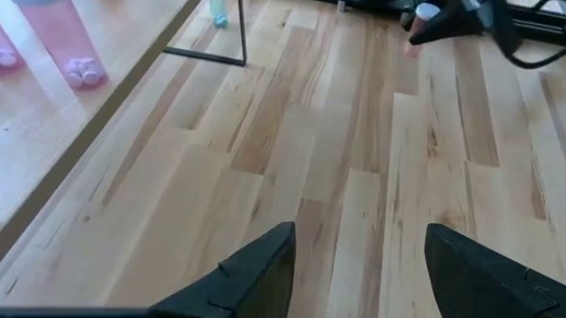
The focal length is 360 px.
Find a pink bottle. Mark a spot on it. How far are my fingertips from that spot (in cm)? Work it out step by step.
Where the fingertips would meet: at (368, 241), depth ≈ 11.0 cm
Pink bottle: at (68, 50), depth ≈ 20.7 cm
Forward = object depth - fingertip depth = 20.7 - 11.0 = 9.7 cm
Right of the fingertips ≈ -16.8 cm
Down from the fingertips ≈ -9.5 cm
Straight-line distance = √(forward² + right² + down²) = √(9.7² + (-16.8)² + (-9.5)²) = 21.6 cm
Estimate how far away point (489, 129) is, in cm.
45.8
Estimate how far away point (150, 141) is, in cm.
38.7
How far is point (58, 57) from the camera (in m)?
0.21
